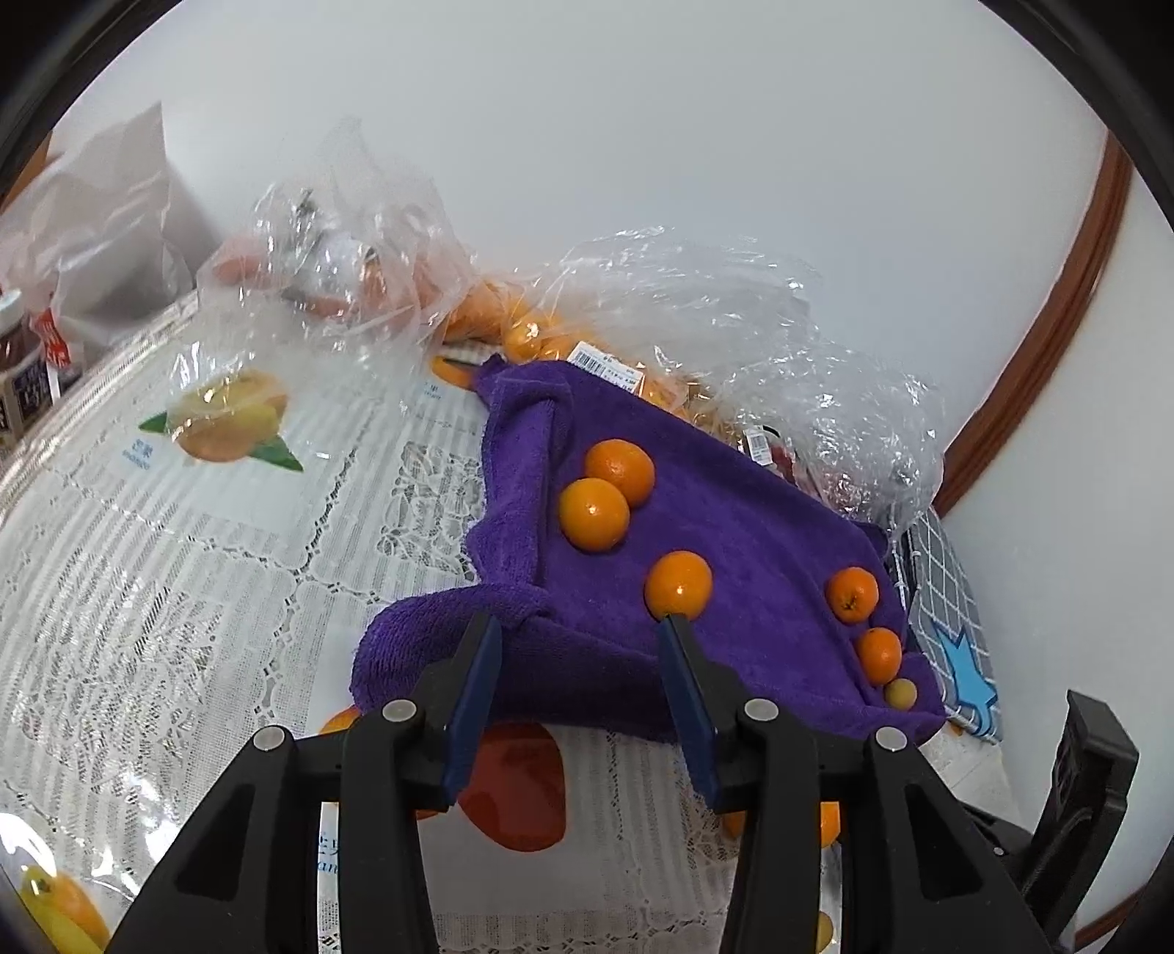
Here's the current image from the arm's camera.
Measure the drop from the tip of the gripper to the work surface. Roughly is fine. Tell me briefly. The tips are 4 cm up.
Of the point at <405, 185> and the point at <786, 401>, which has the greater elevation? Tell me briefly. The point at <405, 185> is higher.
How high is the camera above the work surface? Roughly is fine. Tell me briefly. It's 14 cm up.
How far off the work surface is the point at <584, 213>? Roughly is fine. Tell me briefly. It's 12 cm up.
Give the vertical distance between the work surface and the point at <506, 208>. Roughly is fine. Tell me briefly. It's 10 cm up.
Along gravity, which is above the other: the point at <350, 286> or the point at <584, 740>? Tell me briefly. It's the point at <350, 286>.
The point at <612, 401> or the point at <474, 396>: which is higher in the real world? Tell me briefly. It's the point at <612, 401>.
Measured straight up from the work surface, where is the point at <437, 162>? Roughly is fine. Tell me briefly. Its height is 12 cm.
